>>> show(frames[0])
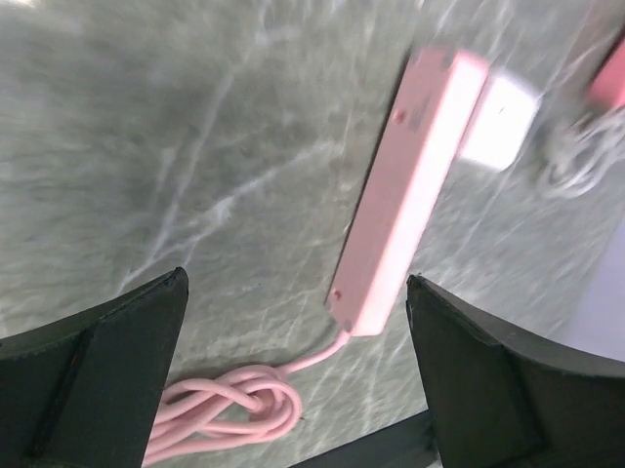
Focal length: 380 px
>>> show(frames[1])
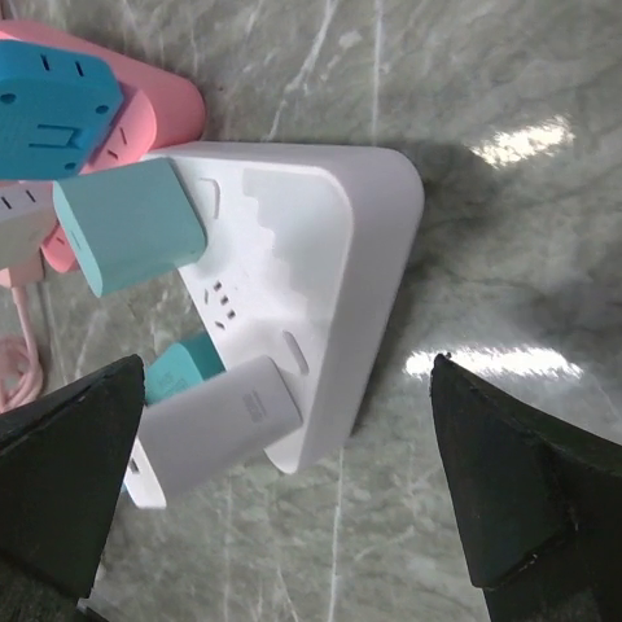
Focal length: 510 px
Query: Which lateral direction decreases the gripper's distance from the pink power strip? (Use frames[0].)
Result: right
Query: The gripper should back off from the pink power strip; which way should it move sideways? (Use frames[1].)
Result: right
